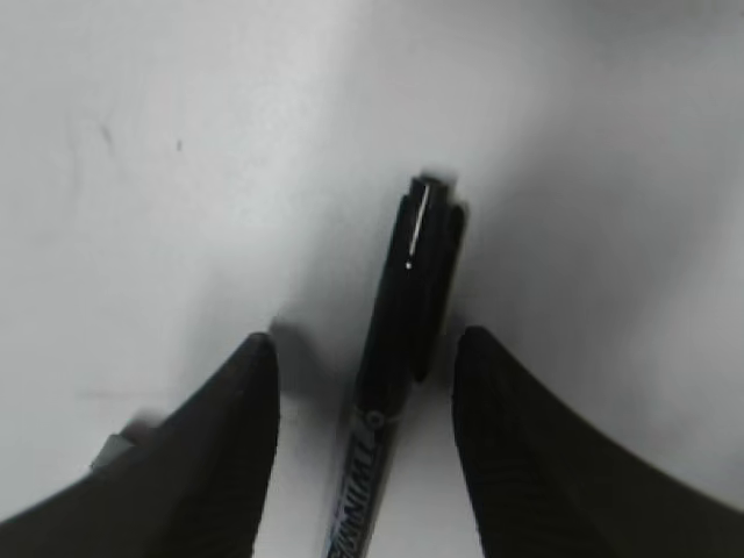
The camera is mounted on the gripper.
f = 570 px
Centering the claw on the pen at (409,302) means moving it 1 cm right and 2 cm up.
